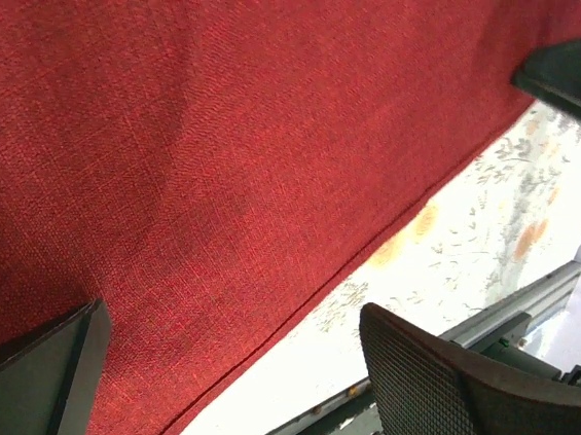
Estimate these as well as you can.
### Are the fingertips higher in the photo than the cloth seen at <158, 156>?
No.

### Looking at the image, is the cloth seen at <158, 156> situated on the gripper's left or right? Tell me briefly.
Easy: left.

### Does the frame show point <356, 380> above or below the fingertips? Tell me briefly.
In the frame, point <356, 380> is below the fingertips.

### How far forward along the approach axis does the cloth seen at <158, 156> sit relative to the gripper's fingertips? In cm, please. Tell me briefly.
About 3.4 cm.

